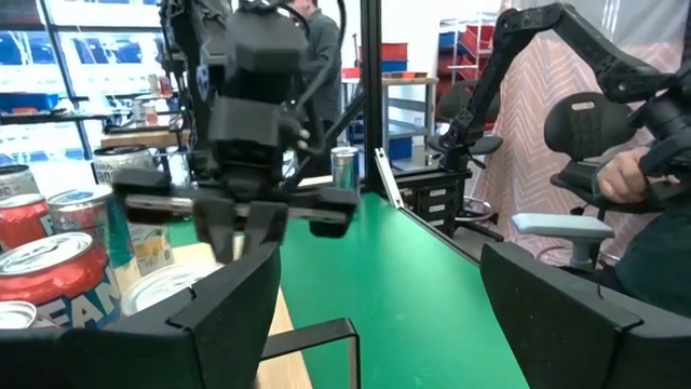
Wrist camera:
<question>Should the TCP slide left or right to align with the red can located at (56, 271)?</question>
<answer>Left</answer>
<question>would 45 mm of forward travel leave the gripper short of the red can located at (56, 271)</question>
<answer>Yes</answer>
